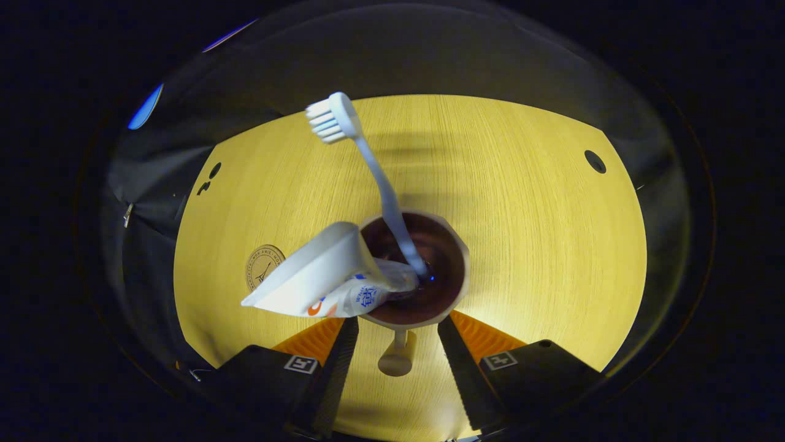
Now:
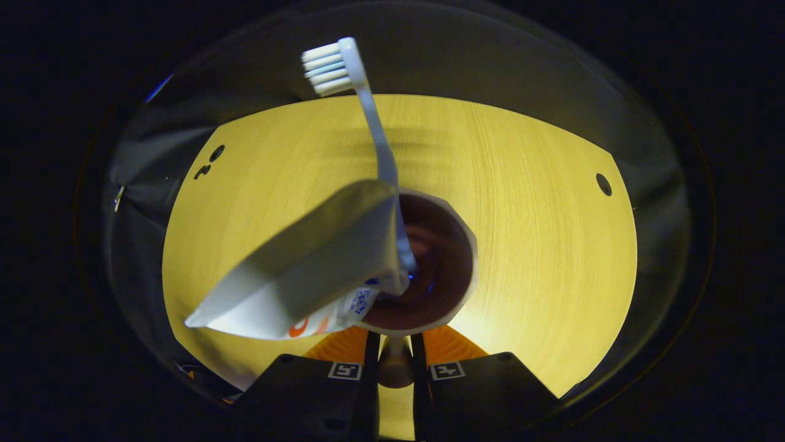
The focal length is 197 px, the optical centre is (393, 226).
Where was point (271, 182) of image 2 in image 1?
[256, 192]
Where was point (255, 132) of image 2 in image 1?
[245, 149]
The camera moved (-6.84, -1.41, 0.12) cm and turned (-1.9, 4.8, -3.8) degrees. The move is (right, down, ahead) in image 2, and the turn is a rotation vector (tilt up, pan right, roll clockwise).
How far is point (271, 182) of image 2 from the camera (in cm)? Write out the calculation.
Same point in image 1: (256, 192)
Lens distortion: too large to triangulate
Depth ≈ 25.1 cm
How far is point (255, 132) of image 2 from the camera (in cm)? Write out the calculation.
Same point in image 1: (245, 149)
Lens distortion: too large to triangulate
Depth ≈ 28.8 cm
